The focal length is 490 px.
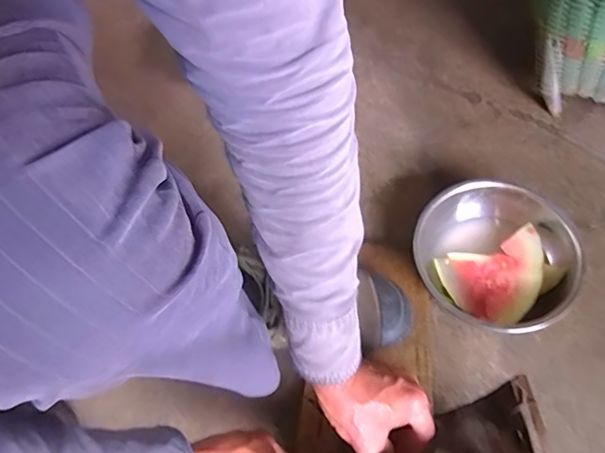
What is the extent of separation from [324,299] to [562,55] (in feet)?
1.652

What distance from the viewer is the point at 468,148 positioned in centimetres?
69.9

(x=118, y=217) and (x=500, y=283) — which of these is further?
(x=500, y=283)

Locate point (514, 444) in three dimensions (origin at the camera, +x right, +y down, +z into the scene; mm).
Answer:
(202, 207, 452)

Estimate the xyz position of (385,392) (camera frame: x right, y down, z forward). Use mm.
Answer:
(74, 148, 434)

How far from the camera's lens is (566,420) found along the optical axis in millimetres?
517

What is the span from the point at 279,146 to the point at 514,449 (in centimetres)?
36.4

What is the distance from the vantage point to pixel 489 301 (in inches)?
22.56

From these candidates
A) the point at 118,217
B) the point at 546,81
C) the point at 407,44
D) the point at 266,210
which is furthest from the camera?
the point at 407,44

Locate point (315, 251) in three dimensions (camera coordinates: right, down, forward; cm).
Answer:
(1.0, 1.8, 35.7)

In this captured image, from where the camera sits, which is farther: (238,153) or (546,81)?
(546,81)

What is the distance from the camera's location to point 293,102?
304mm

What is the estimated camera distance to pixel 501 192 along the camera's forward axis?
0.599 meters

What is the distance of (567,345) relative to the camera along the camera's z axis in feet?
1.809

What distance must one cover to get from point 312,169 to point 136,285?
181 mm

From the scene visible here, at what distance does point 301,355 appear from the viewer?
41.8 centimetres

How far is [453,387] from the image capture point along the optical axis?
0.552 m

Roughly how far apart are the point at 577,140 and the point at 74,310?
0.725m

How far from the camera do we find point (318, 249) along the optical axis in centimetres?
35.6

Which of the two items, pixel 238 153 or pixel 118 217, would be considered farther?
pixel 238 153

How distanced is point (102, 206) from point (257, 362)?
278 millimetres

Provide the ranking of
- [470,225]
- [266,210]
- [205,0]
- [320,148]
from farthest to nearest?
[470,225] → [266,210] → [320,148] → [205,0]

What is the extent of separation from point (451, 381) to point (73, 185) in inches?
19.77
